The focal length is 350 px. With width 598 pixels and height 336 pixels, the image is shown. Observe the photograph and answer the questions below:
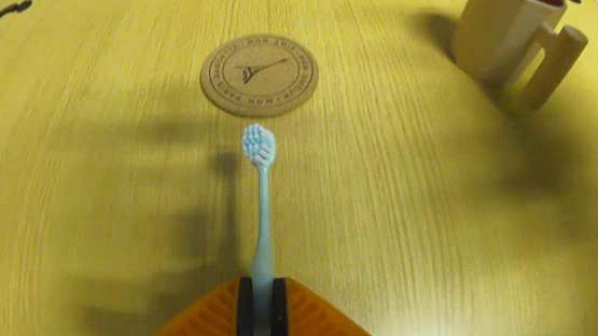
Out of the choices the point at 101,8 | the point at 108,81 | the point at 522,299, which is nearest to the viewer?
the point at 522,299

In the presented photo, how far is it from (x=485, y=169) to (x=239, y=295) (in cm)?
18.4

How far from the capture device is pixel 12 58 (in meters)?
0.250

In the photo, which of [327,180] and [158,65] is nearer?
[327,180]

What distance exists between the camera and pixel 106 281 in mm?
167

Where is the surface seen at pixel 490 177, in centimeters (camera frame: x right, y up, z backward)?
(13.2, -1.0, -21.2)

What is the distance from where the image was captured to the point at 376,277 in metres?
0.179

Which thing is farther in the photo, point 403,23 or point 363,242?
point 403,23

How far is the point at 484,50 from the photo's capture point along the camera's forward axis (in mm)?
239

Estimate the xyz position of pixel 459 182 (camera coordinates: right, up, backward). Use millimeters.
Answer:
(105, -13, -210)

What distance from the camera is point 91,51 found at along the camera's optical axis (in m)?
0.255

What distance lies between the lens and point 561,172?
0.216 metres

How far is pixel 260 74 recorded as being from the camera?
246 mm

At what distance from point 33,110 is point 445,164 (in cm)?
32.0

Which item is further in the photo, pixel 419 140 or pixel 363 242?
pixel 419 140

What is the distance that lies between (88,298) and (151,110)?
0.151 meters

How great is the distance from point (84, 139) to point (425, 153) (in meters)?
0.236

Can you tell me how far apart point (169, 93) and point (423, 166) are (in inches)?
7.37

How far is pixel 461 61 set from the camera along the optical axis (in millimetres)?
263

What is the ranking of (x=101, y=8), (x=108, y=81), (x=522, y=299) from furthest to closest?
1. (x=101, y=8)
2. (x=108, y=81)
3. (x=522, y=299)

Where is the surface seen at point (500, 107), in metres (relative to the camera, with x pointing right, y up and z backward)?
(0.166, 0.051, -0.244)

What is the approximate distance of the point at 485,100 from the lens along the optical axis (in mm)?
246

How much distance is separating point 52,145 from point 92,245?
9.6 cm
